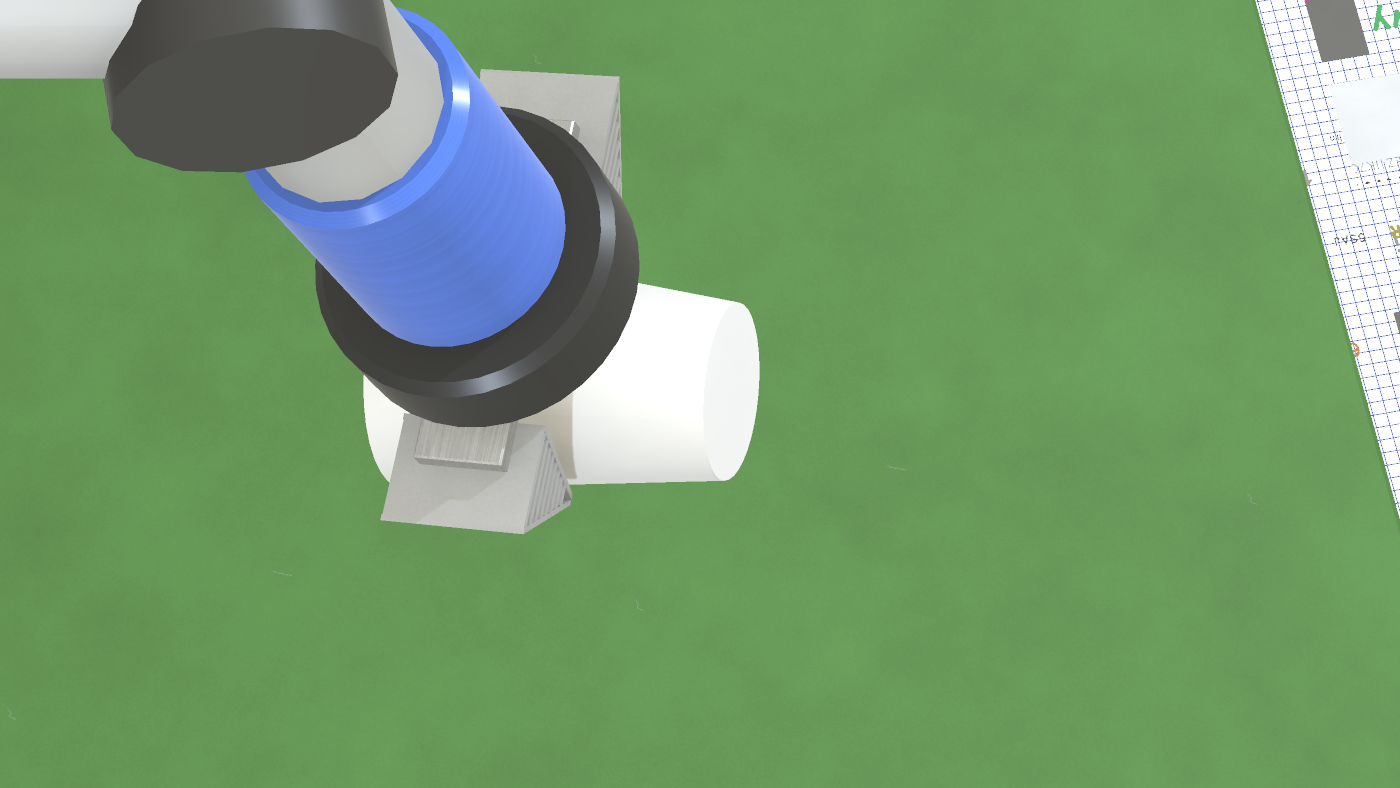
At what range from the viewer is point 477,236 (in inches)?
33.15

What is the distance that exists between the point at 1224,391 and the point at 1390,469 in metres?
0.900

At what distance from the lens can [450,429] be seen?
2.976 feet

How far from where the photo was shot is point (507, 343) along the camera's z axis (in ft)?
2.891

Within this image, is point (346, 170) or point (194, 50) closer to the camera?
point (194, 50)

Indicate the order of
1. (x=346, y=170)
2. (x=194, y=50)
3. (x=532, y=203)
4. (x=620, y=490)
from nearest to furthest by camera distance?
(x=194, y=50)
(x=346, y=170)
(x=532, y=203)
(x=620, y=490)

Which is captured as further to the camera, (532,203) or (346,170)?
(532,203)

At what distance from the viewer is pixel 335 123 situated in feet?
2.509

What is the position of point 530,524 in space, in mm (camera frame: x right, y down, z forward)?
(-42, 33, 905)

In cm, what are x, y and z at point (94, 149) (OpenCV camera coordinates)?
(-21.9, -8.9, 130.7)

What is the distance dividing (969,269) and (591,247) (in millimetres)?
421

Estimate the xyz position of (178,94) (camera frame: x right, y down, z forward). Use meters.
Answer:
(-0.107, -0.061, 0.739)

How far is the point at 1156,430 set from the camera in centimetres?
126.3

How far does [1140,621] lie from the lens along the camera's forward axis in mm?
1235

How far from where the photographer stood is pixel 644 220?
1296 mm

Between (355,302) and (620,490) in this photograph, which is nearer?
(355,302)

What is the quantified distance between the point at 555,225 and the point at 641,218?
1.376ft

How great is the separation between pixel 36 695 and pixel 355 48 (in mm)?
540

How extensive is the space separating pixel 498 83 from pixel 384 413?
0.093 meters

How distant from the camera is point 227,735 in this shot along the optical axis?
122.0cm

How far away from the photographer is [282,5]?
2.383ft

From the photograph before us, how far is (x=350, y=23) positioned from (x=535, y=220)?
137 millimetres

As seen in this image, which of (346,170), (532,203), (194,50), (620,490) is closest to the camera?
(194,50)
